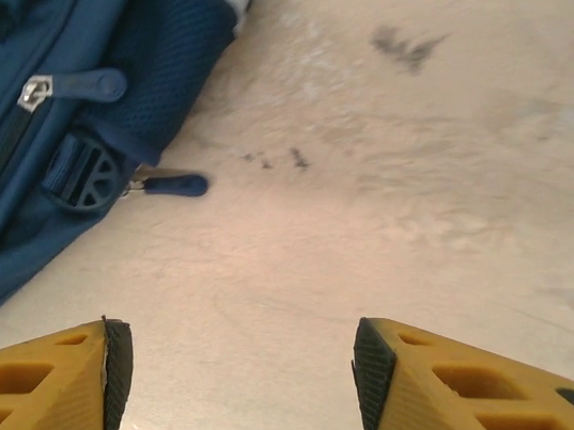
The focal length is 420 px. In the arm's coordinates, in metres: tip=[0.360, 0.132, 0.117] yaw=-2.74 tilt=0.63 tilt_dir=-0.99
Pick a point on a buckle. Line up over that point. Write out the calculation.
Buckle: pixel (87, 174)
Where the gripper would land: (273, 294)
Offset right in the picture ~ -0.073 m
Offset up in the picture ~ 0.051 m
Picture right, in the arm's axes = (cos(yaw), sin(yaw)) = (cos(-2.74), sin(-2.74)) = (-0.920, -0.391)
Picture up, in the arm's axes = (-sin(yaw), cos(yaw)) = (0.391, -0.920)
Move = offset right * picture right + offset up * picture up = -0.073 * (-0.920, -0.391) + 0.051 * (0.391, -0.920) = (0.087, -0.018) m
New position = tip + move = (0.360, 0.132) + (0.087, -0.018) = (0.447, 0.114) m
Length of the move = sqrt(0.087**2 + (-0.018)**2) = 0.089 m
Lined up already (within 0.02 m)? 0.089 >= 0.02, so no
